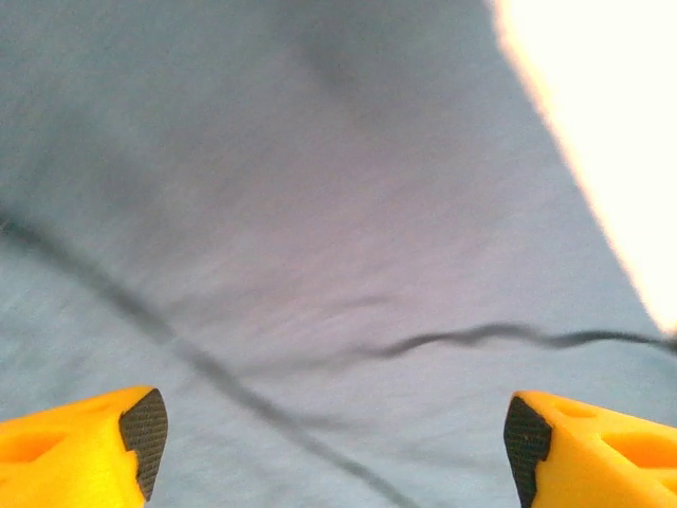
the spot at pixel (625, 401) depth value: 11.8 in
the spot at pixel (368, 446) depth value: 7.9 in
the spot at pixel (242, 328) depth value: 6.3 in
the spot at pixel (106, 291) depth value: 5.4 in
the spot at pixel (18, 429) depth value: 2.8 in
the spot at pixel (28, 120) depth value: 4.6 in
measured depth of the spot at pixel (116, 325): 5.5 in
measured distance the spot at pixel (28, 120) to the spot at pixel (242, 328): 3.7 in
